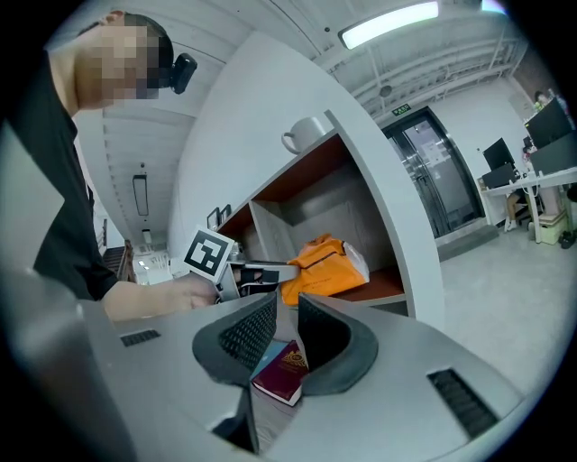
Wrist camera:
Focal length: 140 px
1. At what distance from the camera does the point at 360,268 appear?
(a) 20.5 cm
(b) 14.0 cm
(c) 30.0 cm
(a) 20.5 cm
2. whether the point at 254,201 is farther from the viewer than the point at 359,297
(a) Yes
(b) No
(a) Yes
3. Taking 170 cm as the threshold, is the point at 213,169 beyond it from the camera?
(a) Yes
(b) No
(b) No
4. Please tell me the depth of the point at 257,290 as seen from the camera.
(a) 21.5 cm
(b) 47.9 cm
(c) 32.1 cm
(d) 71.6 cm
(a) 21.5 cm
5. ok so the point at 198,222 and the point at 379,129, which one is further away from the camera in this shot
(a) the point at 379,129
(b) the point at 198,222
(b) the point at 198,222
